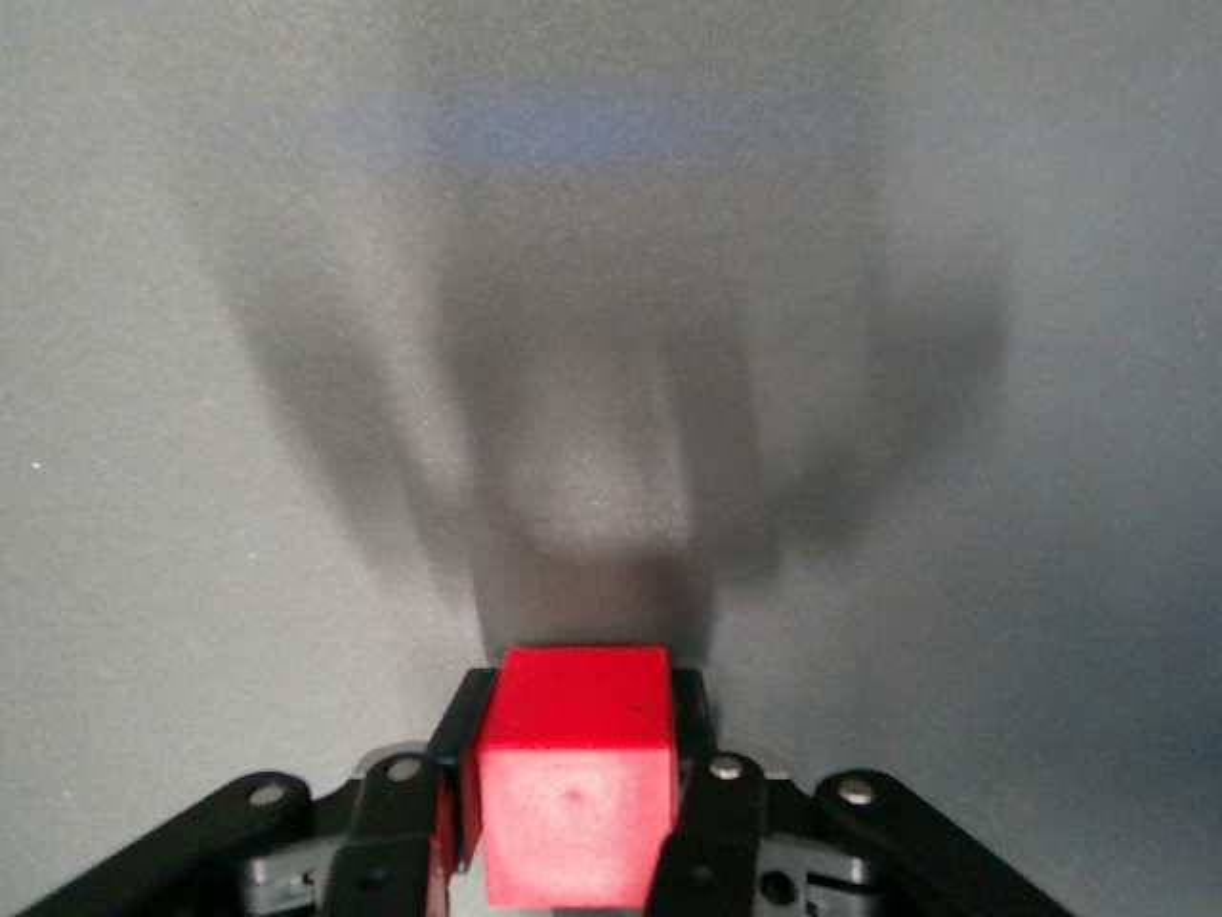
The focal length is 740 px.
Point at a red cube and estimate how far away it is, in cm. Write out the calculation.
Location: (579, 765)
Endpoints: (480, 776), (676, 776)
Size in pixels = 676 - 480 = 196 px
Actual size ≈ 3.2 cm
Depth = focal length × actual size / size in pixels = 740 × 3.2 / 196 = 12.1 cm
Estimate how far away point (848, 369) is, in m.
0.138
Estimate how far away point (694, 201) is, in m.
0.127
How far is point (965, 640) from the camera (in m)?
0.161
